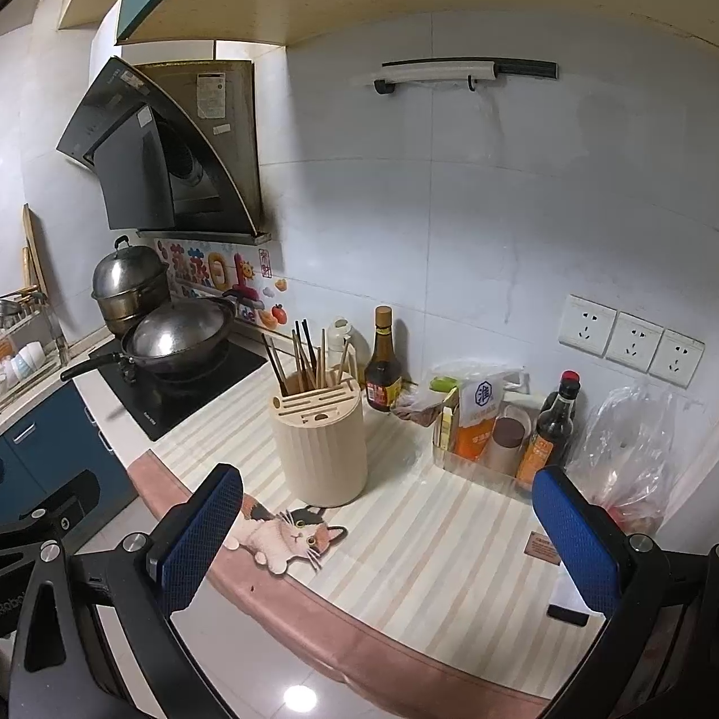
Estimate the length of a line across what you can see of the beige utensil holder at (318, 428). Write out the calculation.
Physical span ≈ 13.9 cm
Edge pixels: (278, 453), (364, 437)
Span in pixels = √((364 − 278)² + (453 − 437)²) = 87 px
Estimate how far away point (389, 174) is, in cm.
57.2
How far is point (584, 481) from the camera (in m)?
0.482
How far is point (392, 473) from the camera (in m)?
0.651
